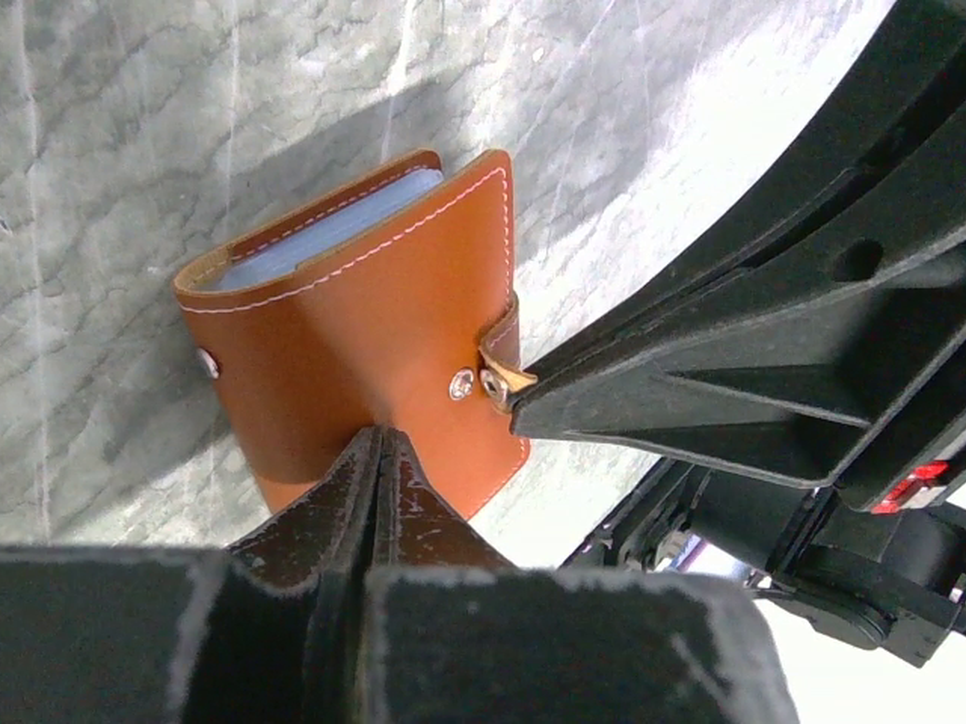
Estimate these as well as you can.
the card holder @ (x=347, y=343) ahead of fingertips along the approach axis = 0.5 cm
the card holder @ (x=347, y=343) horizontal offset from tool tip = left: 0.6 cm
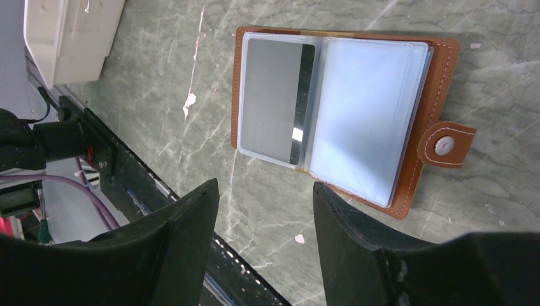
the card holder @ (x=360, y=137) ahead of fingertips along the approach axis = 3.5 cm
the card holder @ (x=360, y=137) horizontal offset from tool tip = right: 5.9 cm
